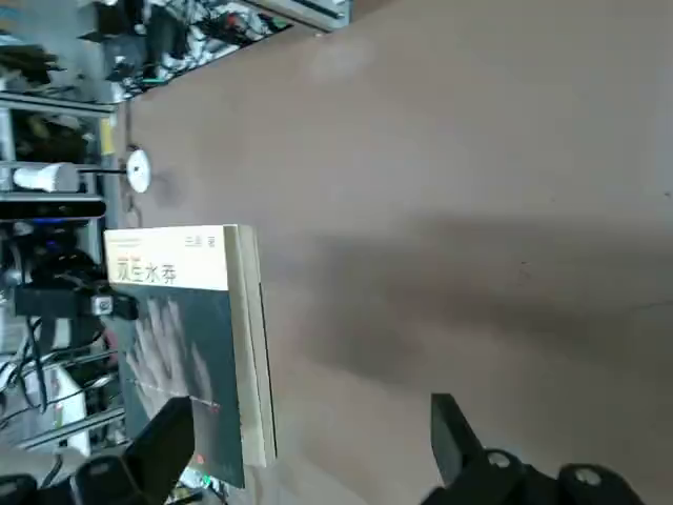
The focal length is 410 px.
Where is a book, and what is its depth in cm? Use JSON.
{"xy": [195, 342], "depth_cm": 35.7}
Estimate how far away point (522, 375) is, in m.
0.510
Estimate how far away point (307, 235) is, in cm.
77.7
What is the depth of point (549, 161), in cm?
46.4
